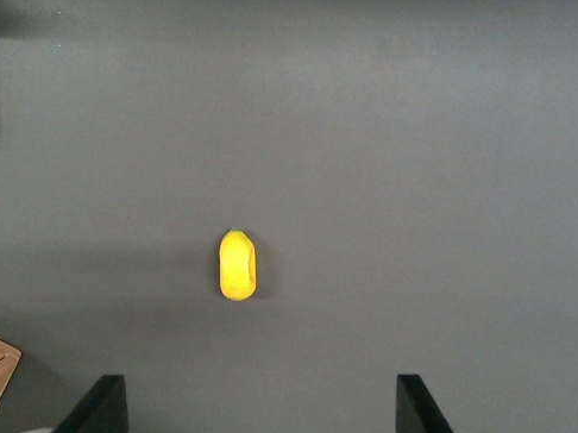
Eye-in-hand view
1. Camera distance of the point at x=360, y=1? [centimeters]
The depth is 53.7 cm.
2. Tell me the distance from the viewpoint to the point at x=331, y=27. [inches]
Looks like 21.3 in.
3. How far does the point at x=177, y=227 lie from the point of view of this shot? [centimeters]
It's 57.9 cm away.
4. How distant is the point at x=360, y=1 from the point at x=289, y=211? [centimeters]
The distance is about 26.1 cm.
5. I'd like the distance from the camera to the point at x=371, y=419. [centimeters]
The depth is 64.3 cm.
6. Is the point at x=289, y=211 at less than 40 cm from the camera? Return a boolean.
false
